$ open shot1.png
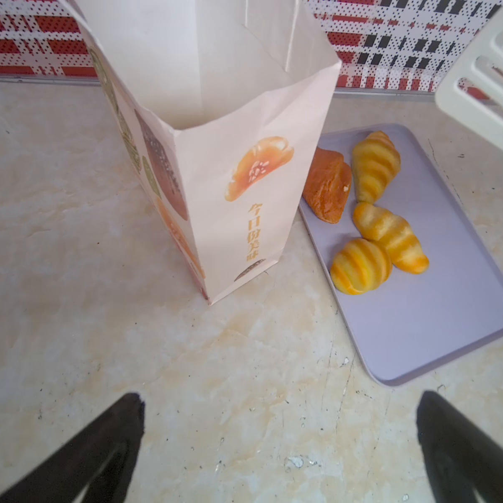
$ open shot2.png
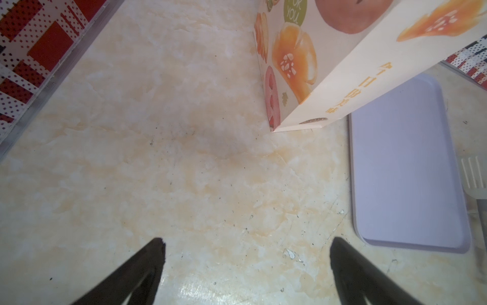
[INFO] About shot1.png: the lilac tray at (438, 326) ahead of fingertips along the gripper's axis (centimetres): 24.2
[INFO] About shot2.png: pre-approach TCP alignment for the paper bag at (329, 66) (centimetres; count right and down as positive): (8.1, -8.1)
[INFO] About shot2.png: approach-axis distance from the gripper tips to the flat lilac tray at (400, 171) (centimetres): 23.1
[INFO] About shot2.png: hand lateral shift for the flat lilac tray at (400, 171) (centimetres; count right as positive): 31.8
